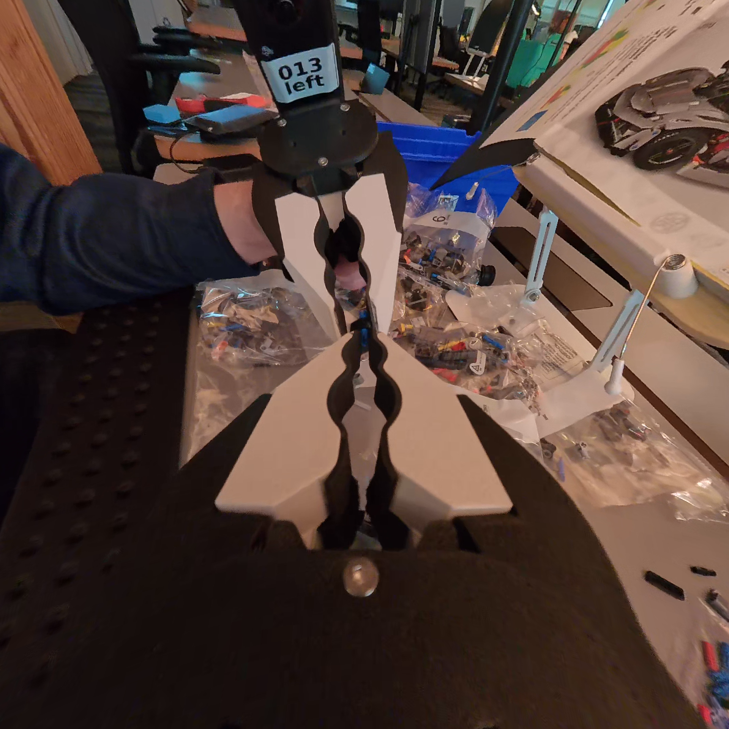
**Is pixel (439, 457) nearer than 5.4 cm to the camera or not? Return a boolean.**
False

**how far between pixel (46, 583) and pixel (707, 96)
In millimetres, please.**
About 555 mm.

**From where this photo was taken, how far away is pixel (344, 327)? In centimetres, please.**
About 16.1 cm.

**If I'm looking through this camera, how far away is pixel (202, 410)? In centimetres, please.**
About 27.8 cm.

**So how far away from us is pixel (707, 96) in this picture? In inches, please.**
About 9.1 in.

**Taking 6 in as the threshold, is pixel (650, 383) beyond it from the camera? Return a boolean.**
True

